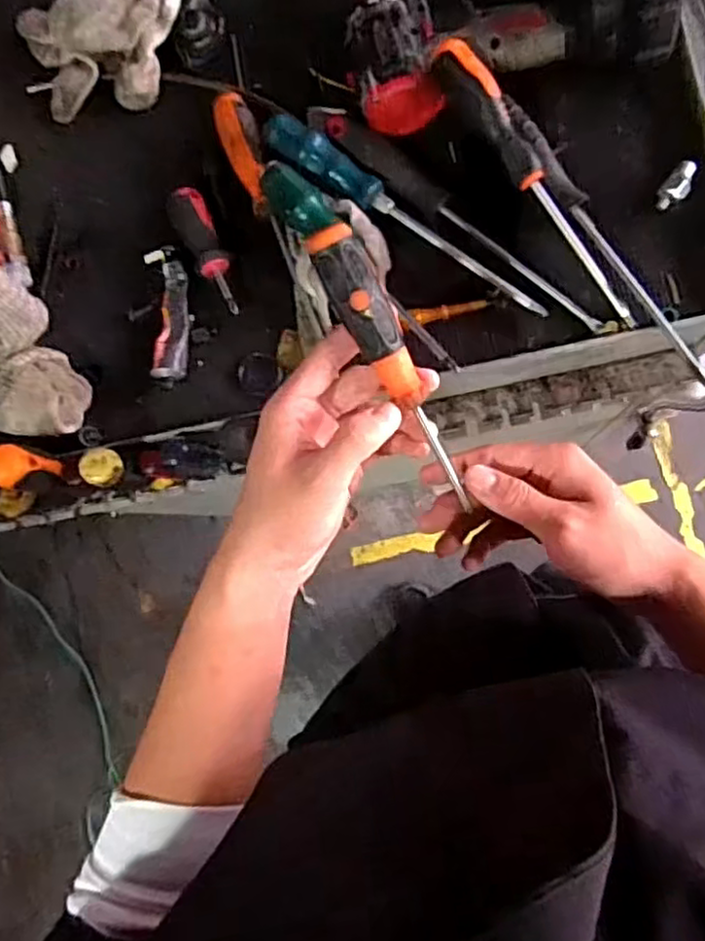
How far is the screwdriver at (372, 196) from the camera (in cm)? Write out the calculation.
Edge pixels: (266, 124), (546, 316)
Physical size parallel to the image plane ≈ 24.4 cm
Size in pixels = √((546 − 266)² + (316 − 124)²) = 340 px
Focal length ≈ 680 px
Depth = focal length × physical size / size in pixels = 680 × 24.4 / 340 = 48.8 cm
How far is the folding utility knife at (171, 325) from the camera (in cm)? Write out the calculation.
Edge pixels: (165, 248), (173, 384)
Physical size parallel to the image plane ≈ 10.4 cm
Size in pixels = √((173 − 165)² + (384 − 248)²) = 136 px
Depth = focal length × physical size / size in pixels = 680 × 10.4 / 136 = 52.0 cm
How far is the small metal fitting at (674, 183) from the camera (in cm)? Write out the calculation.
Edge pixels: (696, 162), (659, 212)
Physical size parallel to the image plane ≈ 4.4 cm
Size in pixels = √((696 − 659)² + (212 − 162)²) = 62 px
Depth = focal length × physical size / size in pixels = 680 × 4.4 / 62 = 48.3 cm
